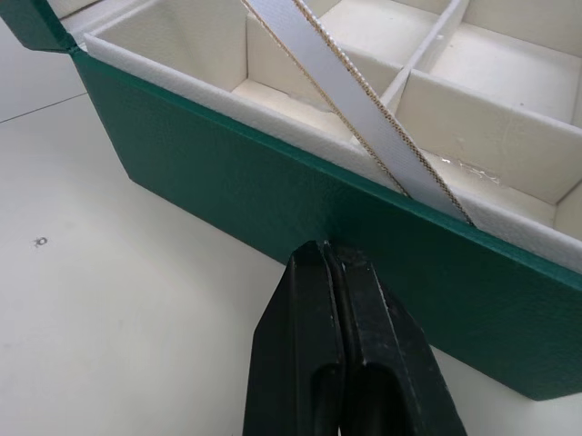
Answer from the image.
- How far off is the point at (378, 307) from whoever took this picture?
- 65 millimetres
- How far off is the point at (556, 290) from whoever took this picture?
- 76 millimetres
- How far off is the point at (298, 110) from whoever took this picture?
- 180 millimetres
- How far off is the point at (299, 155) from whoever took this picture?
- 89 millimetres
